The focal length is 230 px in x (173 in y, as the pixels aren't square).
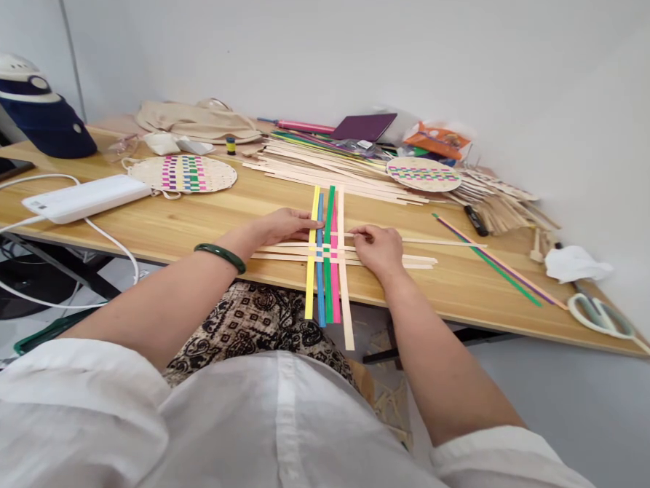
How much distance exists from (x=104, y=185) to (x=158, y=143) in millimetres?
193

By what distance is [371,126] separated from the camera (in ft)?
2.269

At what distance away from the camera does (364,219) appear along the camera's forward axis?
50.0 centimetres

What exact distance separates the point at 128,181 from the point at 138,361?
397 millimetres

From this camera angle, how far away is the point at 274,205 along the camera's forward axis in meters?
0.438

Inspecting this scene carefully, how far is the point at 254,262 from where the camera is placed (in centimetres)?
34.0

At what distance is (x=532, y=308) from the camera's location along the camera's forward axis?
15.85 inches

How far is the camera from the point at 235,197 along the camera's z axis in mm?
436

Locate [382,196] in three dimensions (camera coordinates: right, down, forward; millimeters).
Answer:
(134, -150, 569)

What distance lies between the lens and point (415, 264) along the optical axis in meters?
0.415

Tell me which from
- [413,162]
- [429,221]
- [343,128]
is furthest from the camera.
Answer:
[343,128]

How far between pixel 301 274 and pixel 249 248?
9.6cm

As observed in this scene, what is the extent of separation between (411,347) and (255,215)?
34.7 centimetres

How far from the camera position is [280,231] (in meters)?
0.324

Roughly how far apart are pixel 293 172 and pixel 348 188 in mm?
139

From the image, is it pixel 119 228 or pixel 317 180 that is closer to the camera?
pixel 119 228

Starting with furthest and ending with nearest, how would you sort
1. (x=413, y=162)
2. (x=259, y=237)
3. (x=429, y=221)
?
(x=413, y=162)
(x=429, y=221)
(x=259, y=237)

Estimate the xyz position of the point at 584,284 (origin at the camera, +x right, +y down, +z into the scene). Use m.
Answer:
(0.486, 0.103, 0.481)

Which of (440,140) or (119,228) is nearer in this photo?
(119,228)

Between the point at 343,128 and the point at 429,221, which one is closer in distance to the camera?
the point at 429,221

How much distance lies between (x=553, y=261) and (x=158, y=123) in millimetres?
1005

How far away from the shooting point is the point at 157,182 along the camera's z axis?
1.324ft

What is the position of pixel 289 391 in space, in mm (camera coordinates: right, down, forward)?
(-45, 250, 286)
